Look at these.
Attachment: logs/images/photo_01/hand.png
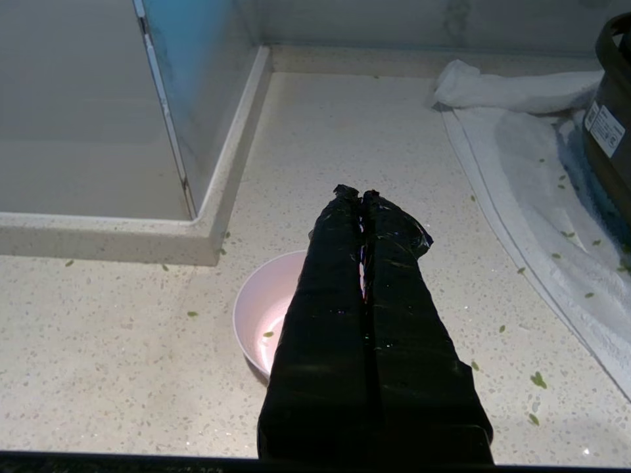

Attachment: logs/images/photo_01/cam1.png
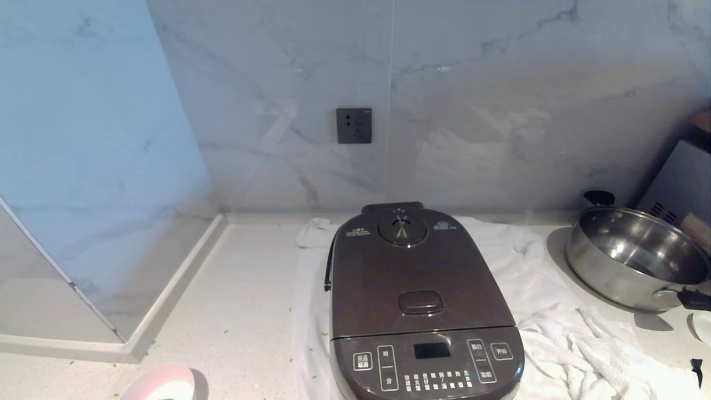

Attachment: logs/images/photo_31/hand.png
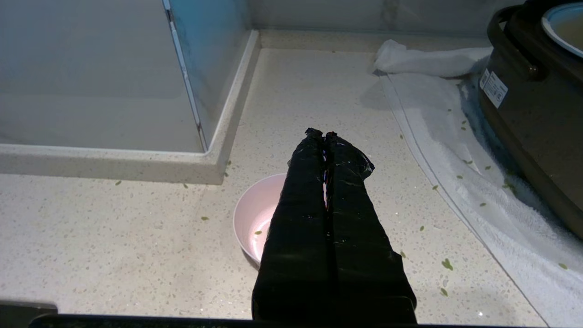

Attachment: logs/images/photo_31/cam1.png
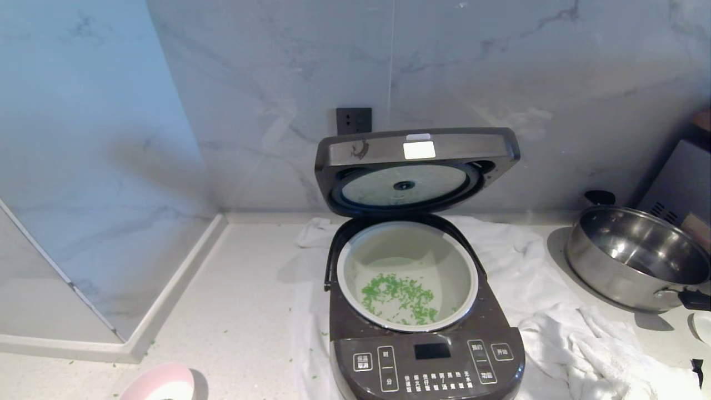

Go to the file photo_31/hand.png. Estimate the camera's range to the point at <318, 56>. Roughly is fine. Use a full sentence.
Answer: The camera is separated from the point at <318, 56> by 66 cm.
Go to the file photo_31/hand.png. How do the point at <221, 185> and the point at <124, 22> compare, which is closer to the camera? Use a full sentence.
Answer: Of the point at <221, 185> and the point at <124, 22>, nearest the camera position is the point at <124, 22>.
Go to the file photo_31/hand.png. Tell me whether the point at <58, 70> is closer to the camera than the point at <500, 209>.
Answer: yes
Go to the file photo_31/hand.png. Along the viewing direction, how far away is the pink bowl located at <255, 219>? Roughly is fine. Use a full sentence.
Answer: The pink bowl located at <255, 219> has a depth from the camera of 35 cm.
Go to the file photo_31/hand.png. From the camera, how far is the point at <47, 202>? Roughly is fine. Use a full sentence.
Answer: From where the picture was taken, the point at <47, 202> is about 38 cm away.
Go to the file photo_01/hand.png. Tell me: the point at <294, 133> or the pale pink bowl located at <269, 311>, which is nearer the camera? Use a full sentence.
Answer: In the comparison between the point at <294, 133> and the pale pink bowl located at <269, 311>, the closer to the camera is the pale pink bowl located at <269, 311>.
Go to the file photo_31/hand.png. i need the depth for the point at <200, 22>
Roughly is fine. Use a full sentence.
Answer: From the lens, the point at <200, 22> is about 34 cm away.
